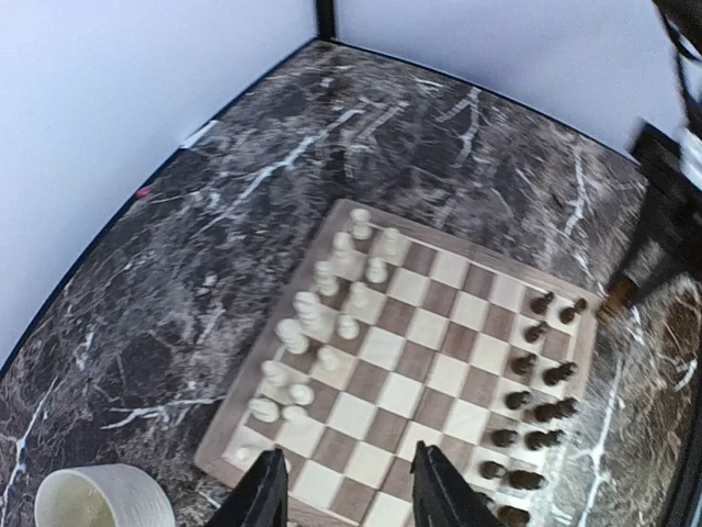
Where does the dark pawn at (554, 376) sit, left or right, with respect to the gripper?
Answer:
Right
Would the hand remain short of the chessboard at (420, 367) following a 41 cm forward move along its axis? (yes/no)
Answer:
No
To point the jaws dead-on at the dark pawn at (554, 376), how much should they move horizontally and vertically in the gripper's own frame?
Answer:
Right by 17 cm and down by 11 cm
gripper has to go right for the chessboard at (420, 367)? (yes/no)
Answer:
Yes
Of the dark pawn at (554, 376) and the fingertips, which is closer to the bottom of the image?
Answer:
The fingertips
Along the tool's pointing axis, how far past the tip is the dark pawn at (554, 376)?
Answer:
15 cm
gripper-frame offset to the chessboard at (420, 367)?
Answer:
Right by 6 cm, down by 11 cm and forward by 17 cm
